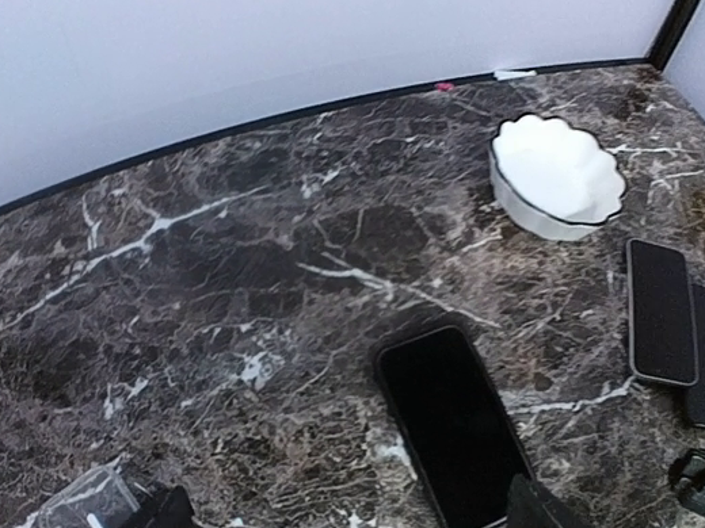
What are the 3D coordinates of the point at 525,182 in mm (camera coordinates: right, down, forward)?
(167, -79, 424)

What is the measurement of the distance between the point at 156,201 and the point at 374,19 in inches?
11.17

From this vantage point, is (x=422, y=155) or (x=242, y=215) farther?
(x=422, y=155)

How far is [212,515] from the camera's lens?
10.71 inches

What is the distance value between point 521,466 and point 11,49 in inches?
20.59

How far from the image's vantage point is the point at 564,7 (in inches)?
19.78

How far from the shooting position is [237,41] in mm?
396

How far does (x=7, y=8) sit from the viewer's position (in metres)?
0.266

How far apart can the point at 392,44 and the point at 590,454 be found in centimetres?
44.1

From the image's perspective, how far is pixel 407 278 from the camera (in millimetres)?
376

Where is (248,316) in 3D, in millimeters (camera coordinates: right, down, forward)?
(-80, 40, 351)

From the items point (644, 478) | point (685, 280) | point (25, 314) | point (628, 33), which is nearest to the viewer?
point (644, 478)

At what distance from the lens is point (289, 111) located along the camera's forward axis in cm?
49.5

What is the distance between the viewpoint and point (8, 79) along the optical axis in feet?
1.031

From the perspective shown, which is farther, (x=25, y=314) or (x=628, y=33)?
(x=628, y=33)

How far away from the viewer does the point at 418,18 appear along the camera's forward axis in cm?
45.3

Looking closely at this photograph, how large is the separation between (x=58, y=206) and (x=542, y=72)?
61.8 cm

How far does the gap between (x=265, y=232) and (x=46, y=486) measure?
27.6 centimetres

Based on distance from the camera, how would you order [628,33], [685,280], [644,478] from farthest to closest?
[628,33] > [685,280] > [644,478]

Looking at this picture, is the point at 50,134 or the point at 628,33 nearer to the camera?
the point at 50,134

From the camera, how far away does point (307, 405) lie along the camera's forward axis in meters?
0.318

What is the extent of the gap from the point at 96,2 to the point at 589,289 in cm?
49.2

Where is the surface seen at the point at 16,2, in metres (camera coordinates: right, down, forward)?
(-0.271, -0.214, 0.267)
